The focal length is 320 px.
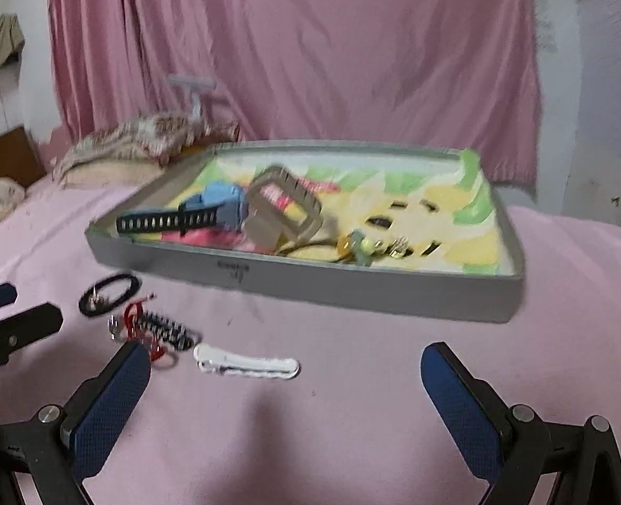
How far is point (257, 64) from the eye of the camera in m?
1.125

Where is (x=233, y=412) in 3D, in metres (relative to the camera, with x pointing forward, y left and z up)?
(0.143, 0.037, -0.079)

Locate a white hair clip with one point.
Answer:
(246,366)

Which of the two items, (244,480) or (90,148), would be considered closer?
(244,480)

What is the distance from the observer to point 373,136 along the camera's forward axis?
1.194m

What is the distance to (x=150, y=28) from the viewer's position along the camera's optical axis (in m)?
1.059

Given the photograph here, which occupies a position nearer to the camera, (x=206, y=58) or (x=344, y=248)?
(x=344, y=248)

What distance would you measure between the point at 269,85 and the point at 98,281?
1.165 m

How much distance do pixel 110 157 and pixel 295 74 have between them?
0.798m

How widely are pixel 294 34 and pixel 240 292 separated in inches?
46.60

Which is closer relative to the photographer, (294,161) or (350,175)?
(350,175)

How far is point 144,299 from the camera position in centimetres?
21.7

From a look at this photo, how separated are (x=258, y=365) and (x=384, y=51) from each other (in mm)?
1184

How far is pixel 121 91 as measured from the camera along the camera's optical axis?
128.8cm

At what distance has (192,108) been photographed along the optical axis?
4.211 feet

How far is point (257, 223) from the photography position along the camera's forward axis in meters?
0.244

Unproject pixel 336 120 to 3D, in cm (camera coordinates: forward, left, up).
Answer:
(119.7, -10.9, 51.6)

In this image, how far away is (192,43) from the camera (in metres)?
1.110
